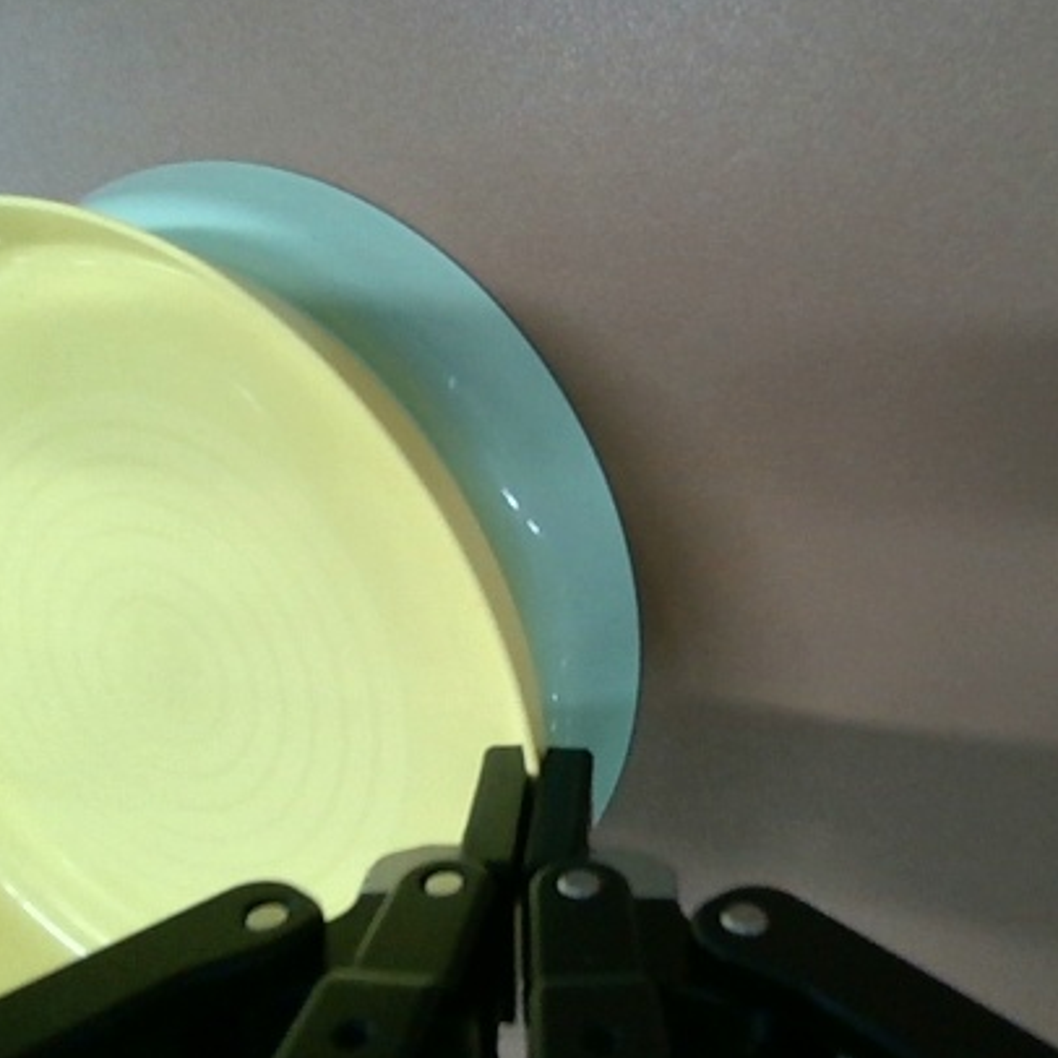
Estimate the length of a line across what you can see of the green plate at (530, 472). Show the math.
Real span ≈ 12.6 cm
Edges: (215, 162), (643, 671)
Span in pixels = √((643 − 215)² + (671 − 162)²) = 665 px
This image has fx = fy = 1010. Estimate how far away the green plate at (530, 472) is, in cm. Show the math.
Depth = focal length × real span ÷ span in pixels = 1010 × 12.6 ÷ 665 = 19.1 cm
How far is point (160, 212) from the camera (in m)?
0.200
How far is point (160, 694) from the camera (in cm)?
20.3
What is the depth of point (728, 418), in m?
0.171
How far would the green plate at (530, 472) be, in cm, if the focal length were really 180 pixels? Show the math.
Depth = focal length × real span ÷ span in pixels = 180 × 12.6 ÷ 665 = 3.4 cm
